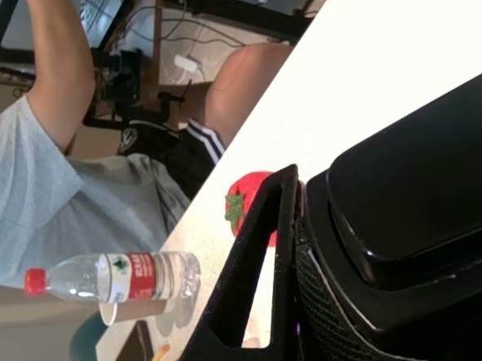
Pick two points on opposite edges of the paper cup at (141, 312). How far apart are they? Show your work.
Physical size ≈ 8.8 cm
Opposite edges: (100, 315), (164, 311)
Size in the image = √((164 - 100)² + (315 - 311)²) = 64 px
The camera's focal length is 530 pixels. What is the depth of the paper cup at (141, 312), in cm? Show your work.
Distance = focal length · physical size / size in the image = 530 · 8.8 / 64 = 72.9 cm
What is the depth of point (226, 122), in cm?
109.1
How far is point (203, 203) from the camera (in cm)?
70.4
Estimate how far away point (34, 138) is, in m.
0.879
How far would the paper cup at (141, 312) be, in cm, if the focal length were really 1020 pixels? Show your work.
Distance = focal length · physical size / size in the image = 1020 · 8.8 / 64 = 140.2 cm
